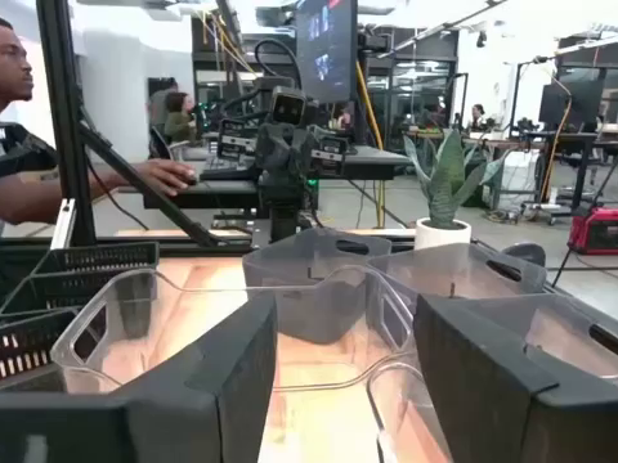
depth to the spot at [616, 360] ... 405 millimeters
depth to the spot at [183, 63] ... 4454 millimeters
depth to the spot at [241, 171] ... 1067 millimeters
depth to the spot at [72, 387] ... 326 millimeters
depth to the spot at [256, 381] ... 79 millimeters
depth to the spot at [274, 197] ... 748 millimeters
